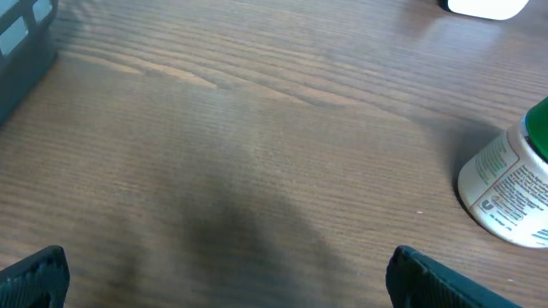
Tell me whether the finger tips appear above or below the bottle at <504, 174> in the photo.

Below.

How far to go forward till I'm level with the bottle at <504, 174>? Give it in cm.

9.5 centimetres.

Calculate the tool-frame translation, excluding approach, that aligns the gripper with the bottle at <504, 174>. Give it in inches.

Right by 6.5 inches, then down by 1.1 inches.

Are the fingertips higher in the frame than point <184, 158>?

No.

